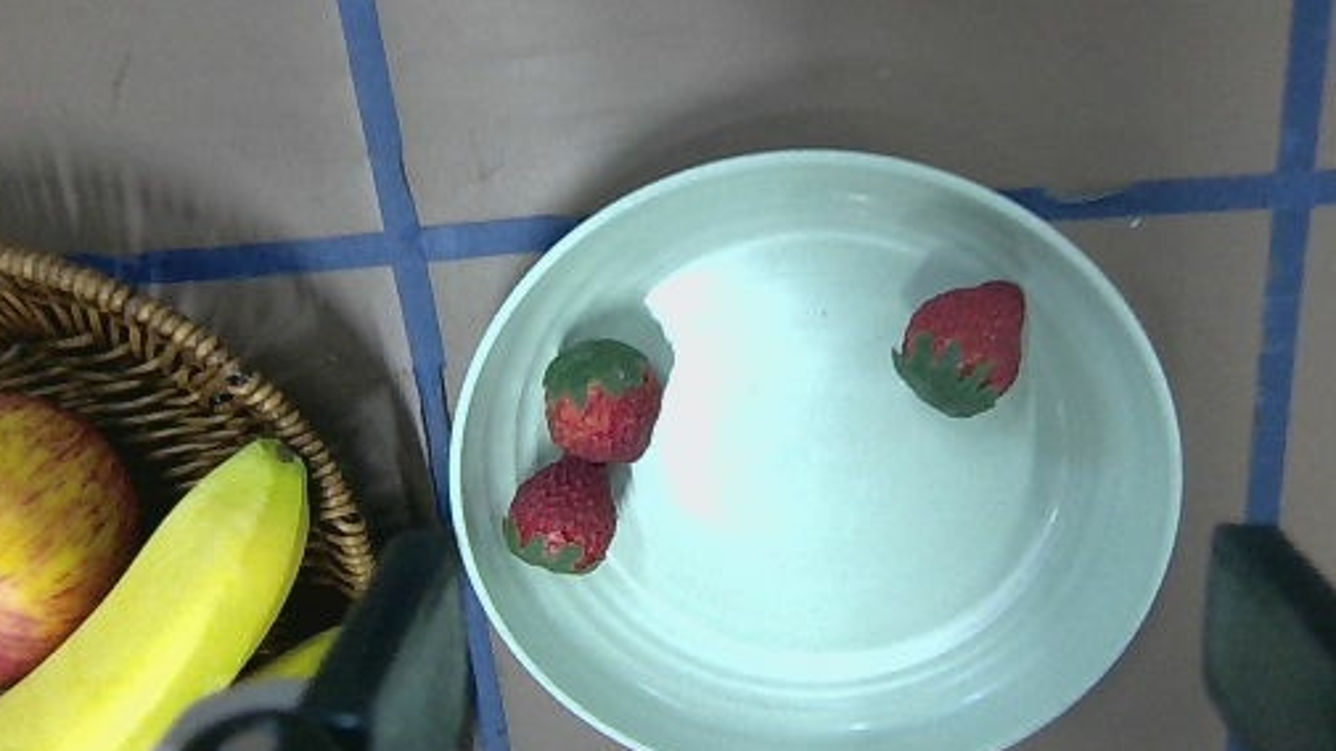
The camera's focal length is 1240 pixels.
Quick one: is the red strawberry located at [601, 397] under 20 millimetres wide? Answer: No.
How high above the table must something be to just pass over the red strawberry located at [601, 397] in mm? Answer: 32 millimetres.
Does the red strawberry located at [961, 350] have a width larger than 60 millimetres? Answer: No.
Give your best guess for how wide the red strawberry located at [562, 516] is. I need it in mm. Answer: 29 millimetres.
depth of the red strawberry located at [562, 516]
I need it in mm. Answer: 334 millimetres.
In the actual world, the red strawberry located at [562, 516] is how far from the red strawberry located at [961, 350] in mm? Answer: 116 millimetres.
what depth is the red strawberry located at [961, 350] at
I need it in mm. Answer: 308 millimetres.
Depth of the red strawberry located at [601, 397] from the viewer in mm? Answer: 323 millimetres.
